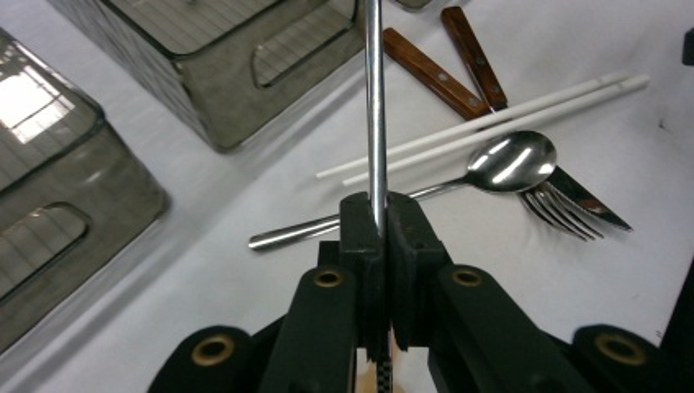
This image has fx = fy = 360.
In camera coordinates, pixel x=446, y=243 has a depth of 19.9 cm.
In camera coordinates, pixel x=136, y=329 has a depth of 17.2 cm.
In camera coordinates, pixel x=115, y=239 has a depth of 17.7 cm.
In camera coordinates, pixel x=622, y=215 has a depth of 21.3 cm.
